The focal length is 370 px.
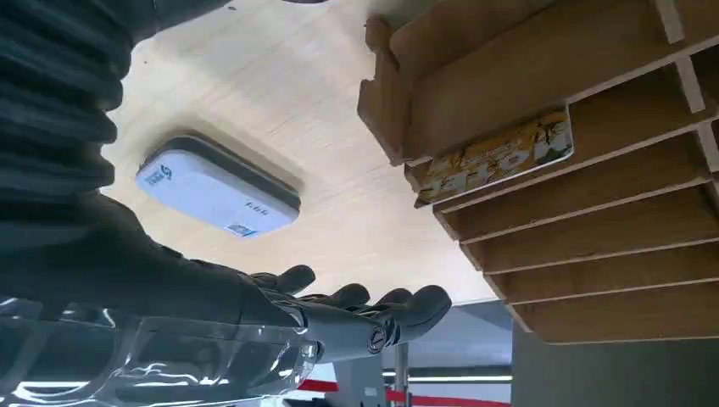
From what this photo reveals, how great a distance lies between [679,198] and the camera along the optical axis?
0.15 metres

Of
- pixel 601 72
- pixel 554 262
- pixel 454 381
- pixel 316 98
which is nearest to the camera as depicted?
pixel 601 72

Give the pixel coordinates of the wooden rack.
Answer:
(586, 170)

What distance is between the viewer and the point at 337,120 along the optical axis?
10.34 inches

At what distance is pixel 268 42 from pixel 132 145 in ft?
0.54

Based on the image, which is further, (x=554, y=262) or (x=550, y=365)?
(x=550, y=365)

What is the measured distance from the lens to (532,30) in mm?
146

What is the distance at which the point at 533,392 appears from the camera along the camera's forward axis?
11.13 inches

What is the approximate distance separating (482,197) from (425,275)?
0.40 m

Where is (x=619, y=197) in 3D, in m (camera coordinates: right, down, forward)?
(0.100, -0.004, 0.140)

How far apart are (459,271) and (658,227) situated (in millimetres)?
382

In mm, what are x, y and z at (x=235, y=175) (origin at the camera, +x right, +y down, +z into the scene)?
(-100, -25, 293)

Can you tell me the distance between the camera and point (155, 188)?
0.30 metres

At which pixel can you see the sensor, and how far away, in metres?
(220, 189), 0.294 metres

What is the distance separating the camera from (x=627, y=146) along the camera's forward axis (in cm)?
12.4

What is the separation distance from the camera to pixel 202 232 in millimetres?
435

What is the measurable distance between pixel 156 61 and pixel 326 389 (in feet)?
4.92

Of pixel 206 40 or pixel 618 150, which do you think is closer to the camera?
pixel 618 150

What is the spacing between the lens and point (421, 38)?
0.17m
